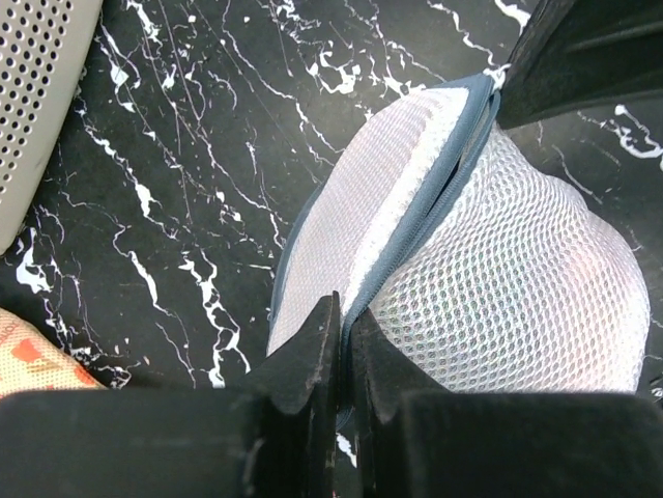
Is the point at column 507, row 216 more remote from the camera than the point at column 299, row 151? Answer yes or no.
no
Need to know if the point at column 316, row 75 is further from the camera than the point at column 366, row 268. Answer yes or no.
yes
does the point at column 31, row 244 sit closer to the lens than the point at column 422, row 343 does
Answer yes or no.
no
